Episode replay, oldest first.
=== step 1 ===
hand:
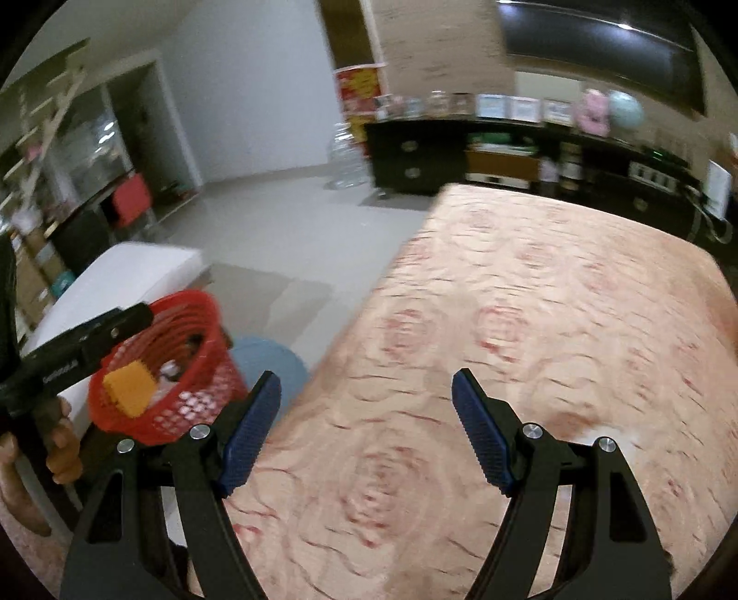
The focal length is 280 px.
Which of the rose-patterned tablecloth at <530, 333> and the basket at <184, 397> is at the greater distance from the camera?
rose-patterned tablecloth
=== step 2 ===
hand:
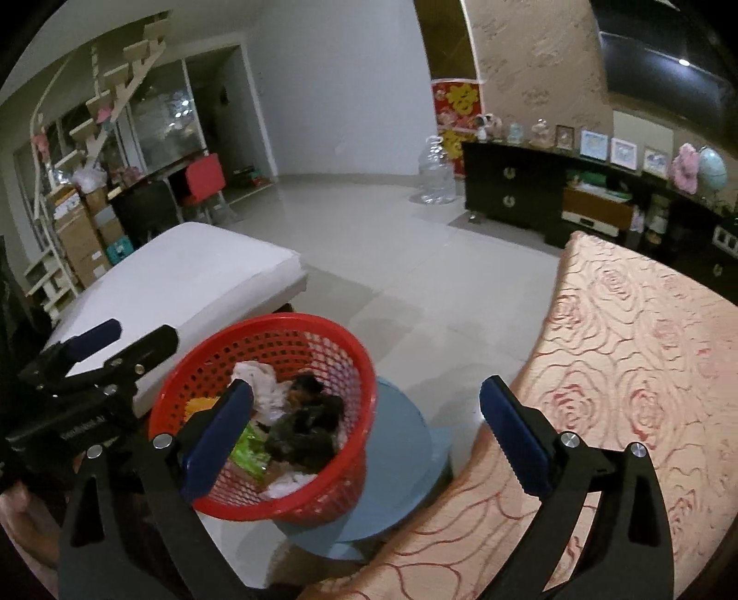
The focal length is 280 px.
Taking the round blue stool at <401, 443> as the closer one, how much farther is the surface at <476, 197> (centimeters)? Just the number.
96.1
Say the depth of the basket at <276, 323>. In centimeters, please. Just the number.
29.2
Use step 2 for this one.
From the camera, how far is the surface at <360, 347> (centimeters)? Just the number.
23.5
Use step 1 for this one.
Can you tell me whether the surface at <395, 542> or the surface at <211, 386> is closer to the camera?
surface at <395, 542>
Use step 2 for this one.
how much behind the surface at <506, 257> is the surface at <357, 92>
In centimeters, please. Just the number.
71.2
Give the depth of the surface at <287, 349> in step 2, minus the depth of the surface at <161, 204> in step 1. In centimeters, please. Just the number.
-291.1
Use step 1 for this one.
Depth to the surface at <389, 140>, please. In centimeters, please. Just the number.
122.4
